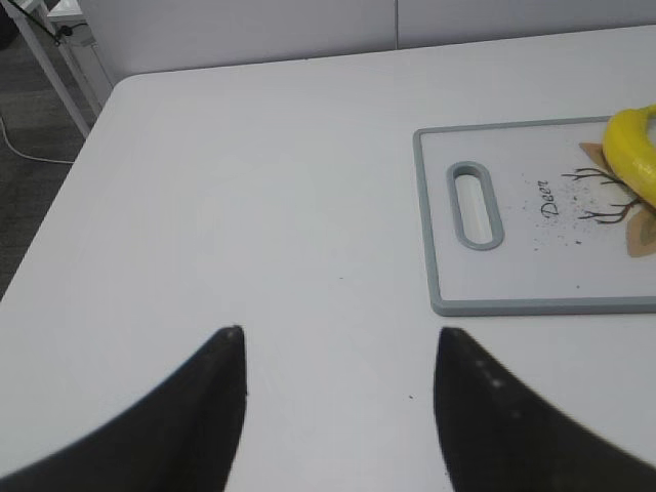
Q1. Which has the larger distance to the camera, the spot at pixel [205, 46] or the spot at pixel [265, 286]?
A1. spot at pixel [205, 46]

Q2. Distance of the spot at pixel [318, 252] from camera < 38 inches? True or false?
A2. True

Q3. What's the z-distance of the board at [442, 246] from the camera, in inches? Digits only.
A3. 17.1

